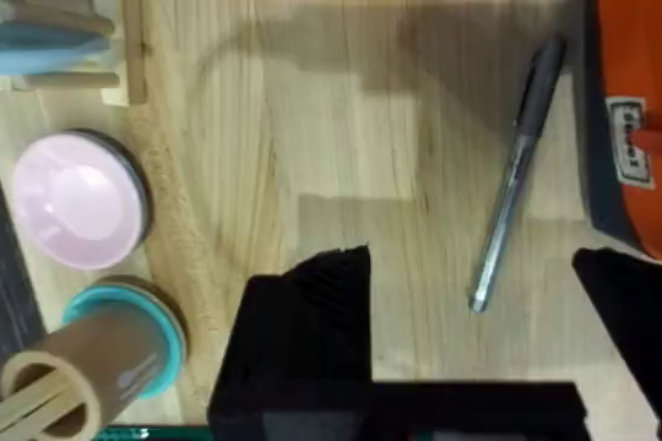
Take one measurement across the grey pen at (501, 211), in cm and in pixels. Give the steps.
True size ≈ 14.3 cm
Opposite edges: (472, 310), (555, 34)
Size in pixels = sqrt((555 - 472)^2 + (310 - 34)^2) = 288 px
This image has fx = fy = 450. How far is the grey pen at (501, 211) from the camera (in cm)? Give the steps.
Depth = focal length * true size / size in pixels = 450 * 14.3 / 288 = 22.3 cm
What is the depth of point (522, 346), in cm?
25.8
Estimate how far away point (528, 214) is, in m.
0.236
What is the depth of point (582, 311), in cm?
24.7
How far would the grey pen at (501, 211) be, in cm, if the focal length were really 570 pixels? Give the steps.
Depth = focal length * true size / size in pixels = 570 * 14.3 / 288 = 28.3 cm
